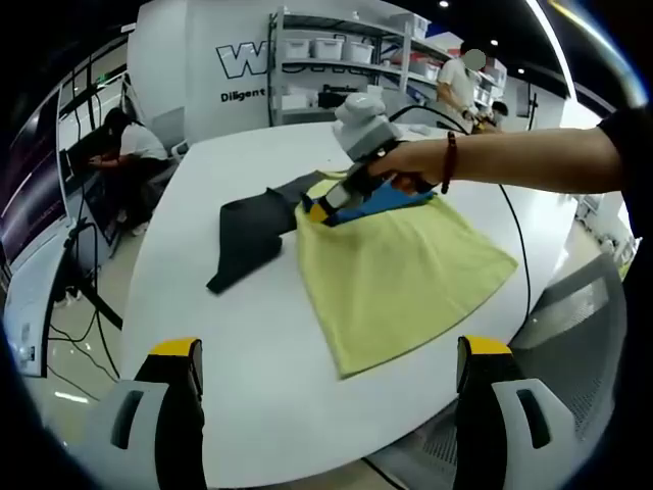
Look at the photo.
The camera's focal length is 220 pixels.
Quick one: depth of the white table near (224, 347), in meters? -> 0.196 m
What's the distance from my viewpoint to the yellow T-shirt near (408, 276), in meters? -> 0.279 m
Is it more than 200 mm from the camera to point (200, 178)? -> yes
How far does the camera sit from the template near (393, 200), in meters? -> 0.421 m
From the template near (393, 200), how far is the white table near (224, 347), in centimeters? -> 38.6 cm
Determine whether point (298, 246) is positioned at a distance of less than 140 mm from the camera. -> no
